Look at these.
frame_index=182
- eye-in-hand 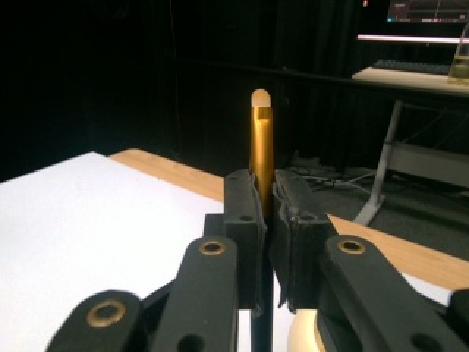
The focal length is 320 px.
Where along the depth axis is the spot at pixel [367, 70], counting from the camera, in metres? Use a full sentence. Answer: The z-distance from the camera to the spot at pixel [367, 70] is 1.27 m.
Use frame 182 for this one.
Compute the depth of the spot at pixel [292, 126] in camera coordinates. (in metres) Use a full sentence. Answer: Along the camera's viewing axis, the spot at pixel [292, 126] is 1.94 m out.
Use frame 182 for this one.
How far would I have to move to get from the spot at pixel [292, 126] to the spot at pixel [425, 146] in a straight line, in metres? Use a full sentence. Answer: As the crow flies, the spot at pixel [292, 126] to the spot at pixel [425, 146] is 0.72 m.
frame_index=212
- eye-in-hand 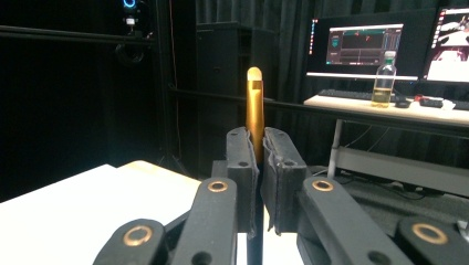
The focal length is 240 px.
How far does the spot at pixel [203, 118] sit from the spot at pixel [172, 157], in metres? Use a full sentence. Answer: The segment joining the spot at pixel [172, 157] and the spot at pixel [203, 118] has a length of 0.34 m.
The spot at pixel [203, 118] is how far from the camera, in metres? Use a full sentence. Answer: Measured from the camera, the spot at pixel [203, 118] is 1.72 m away.
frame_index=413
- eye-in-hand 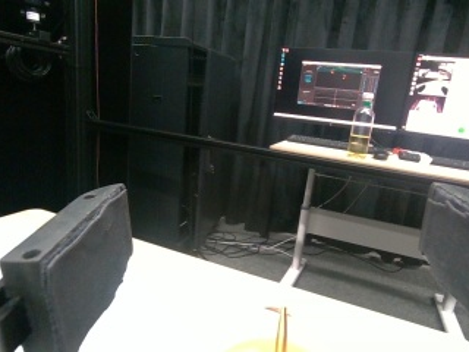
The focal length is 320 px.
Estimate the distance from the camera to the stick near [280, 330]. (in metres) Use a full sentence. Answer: The range from the camera to the stick near [280, 330] is 0.21 m.
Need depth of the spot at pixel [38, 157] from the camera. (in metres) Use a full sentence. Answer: From where the picture was taken, the spot at pixel [38, 157] is about 1.39 m away.
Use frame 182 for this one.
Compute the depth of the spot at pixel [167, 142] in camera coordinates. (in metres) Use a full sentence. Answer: The scene depth at the spot at pixel [167, 142] is 1.61 m.
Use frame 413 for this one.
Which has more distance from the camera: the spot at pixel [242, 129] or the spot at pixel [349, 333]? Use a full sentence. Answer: From the camera's viewpoint, the farther of the spot at pixel [349, 333] and the spot at pixel [242, 129] is the spot at pixel [242, 129].
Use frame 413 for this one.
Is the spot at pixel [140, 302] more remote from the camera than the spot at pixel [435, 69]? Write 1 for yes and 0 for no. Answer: 0
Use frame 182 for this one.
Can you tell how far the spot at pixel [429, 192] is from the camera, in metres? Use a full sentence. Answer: The picture puts the spot at pixel [429, 192] at a depth of 1.85 m.
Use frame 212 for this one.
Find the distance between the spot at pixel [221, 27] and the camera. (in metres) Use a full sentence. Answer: The picture puts the spot at pixel [221, 27] at a depth of 1.51 m.
